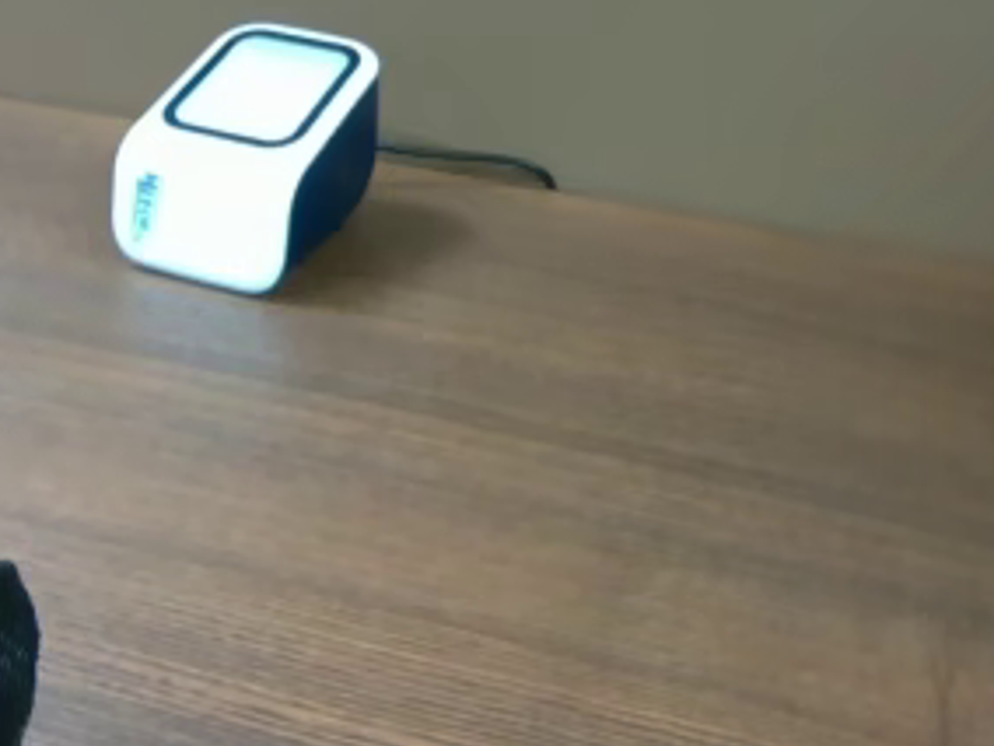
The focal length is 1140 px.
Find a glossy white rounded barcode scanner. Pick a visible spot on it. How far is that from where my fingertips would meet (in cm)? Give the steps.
Where the fingertips would meet: at (578, 630), depth: about 9.5 cm
Glossy white rounded barcode scanner: at (246, 159), depth: about 49.7 cm
Ahead = object depth - fingertip depth = 49.7 - 9.5 = 40.2 cm
Right of the fingertips: about -14.6 cm
Down from the fingertips: about -5.8 cm
Total distance = sqrt(ahead^2 + right^2 + down^2) = sqrt(40.2^2 + (-14.6)^2 + (-5.8)^2) = 43.2 cm
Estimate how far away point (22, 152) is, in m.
0.628
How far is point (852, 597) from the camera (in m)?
0.376
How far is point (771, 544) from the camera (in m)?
0.395
